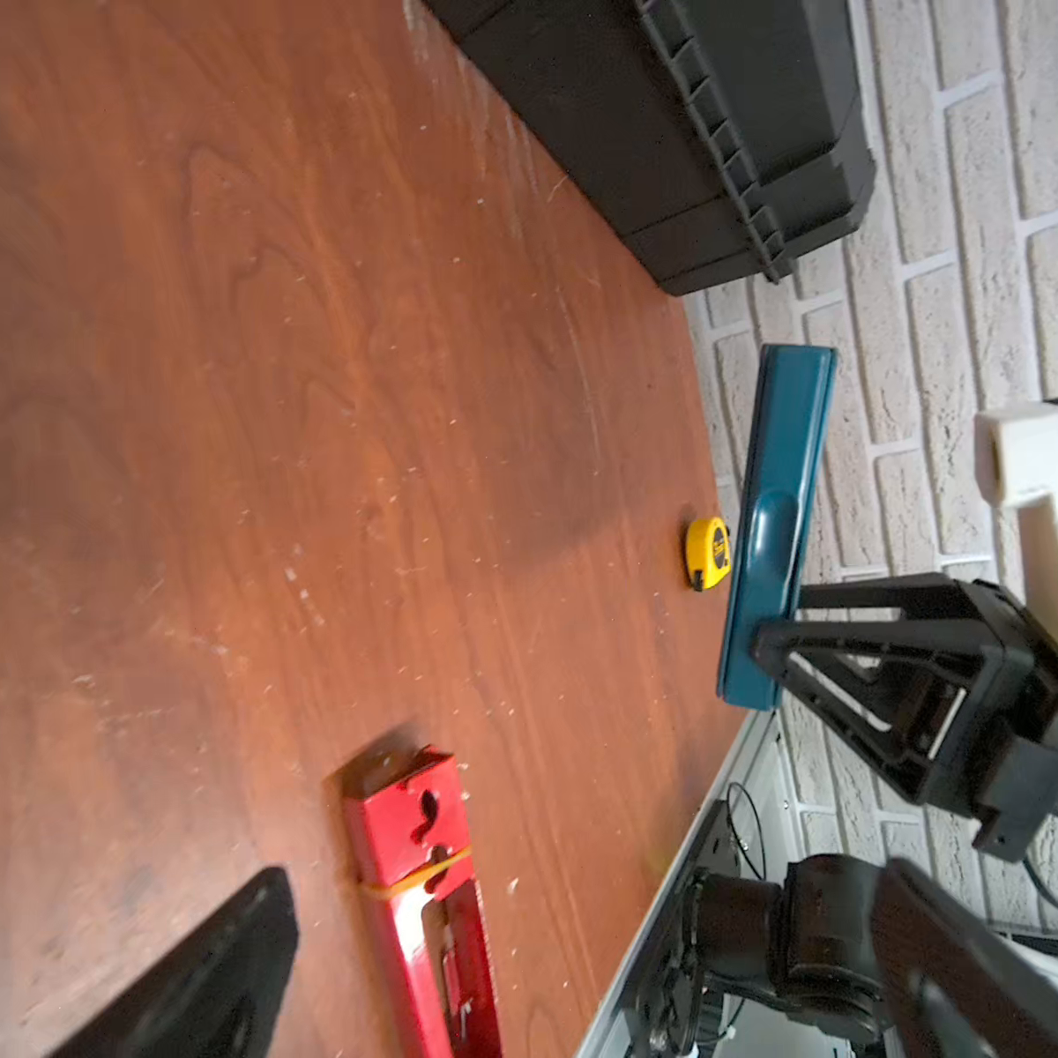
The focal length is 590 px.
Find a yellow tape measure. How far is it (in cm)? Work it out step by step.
Location: (706, 534)
Edges: (704, 519), (712, 586)
Apparent span = √((712 − 704)² + (586 − 519)²) = 67 px
Physical span ≈ 5.6 cm
Depth = focal length × physical span ÷ apparent span = 590 × 5.6 ÷ 67 = 49.3 cm
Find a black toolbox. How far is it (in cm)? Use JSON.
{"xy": [695, 104], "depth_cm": 34.7}
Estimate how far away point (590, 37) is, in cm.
31.2
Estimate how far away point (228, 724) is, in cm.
18.8
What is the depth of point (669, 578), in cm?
48.6
